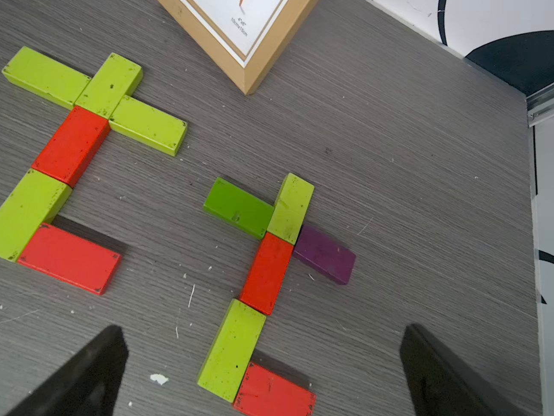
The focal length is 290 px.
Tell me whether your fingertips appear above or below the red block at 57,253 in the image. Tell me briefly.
The fingertips appear below the red block at 57,253 in the image.
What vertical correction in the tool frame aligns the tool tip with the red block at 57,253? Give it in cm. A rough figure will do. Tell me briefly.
Shift 5 cm down.
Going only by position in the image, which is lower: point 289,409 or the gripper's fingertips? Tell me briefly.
In the image, point 289,409 appears lower than the gripper's fingertips.
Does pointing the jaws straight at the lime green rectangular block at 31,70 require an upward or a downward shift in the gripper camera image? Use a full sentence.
Seen from the hand camera, aiming at the lime green rectangular block at 31,70 calls for a shift up.
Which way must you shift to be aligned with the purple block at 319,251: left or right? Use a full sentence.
To bring the tool in line with the purple block at 319,251, nudge it right.
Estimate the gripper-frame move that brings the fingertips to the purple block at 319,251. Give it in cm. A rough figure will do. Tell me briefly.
Move 4 cm right, 9 cm down and 15 cm forward.
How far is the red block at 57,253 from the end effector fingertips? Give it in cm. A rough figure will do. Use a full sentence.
The gap between the jaw tips and the red block at 57,253 is about 19 cm.
